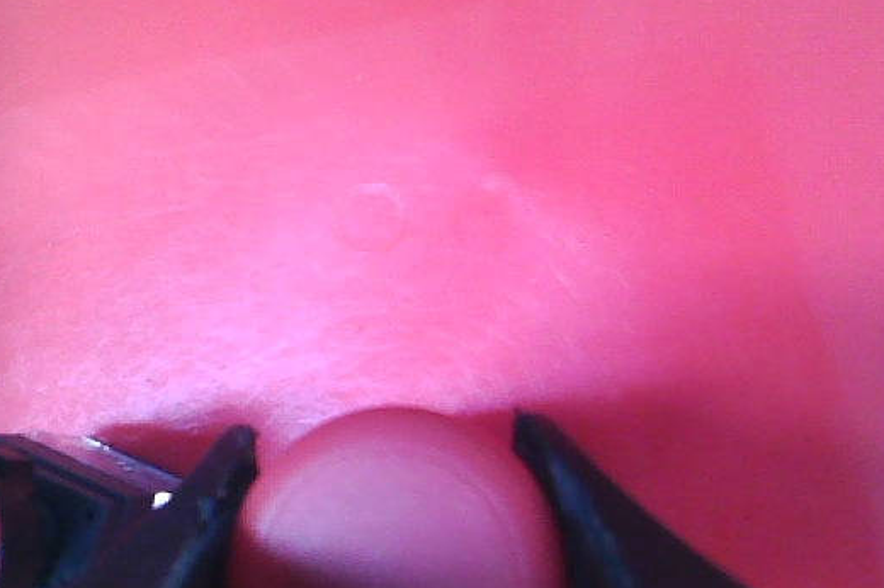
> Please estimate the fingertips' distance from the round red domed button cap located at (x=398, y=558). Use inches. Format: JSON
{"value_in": 1.2}
